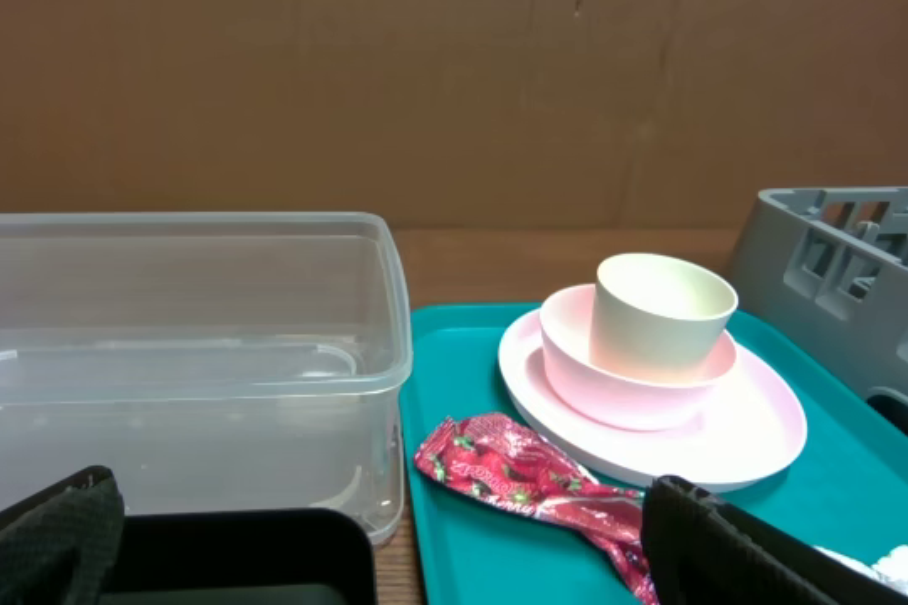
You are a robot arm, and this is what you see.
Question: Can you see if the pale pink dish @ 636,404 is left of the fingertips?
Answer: Nope.

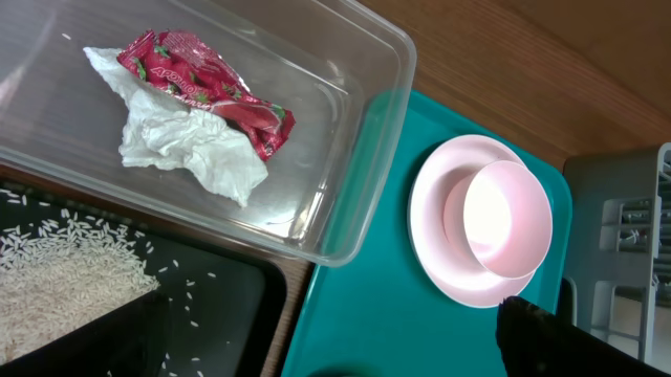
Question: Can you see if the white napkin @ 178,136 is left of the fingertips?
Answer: Yep.

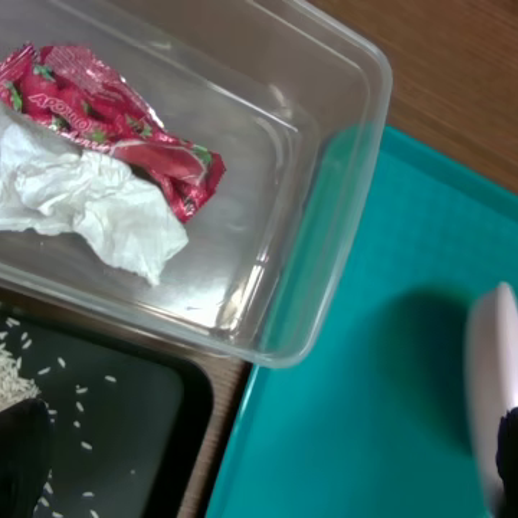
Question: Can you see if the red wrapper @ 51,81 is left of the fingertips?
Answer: Yep.

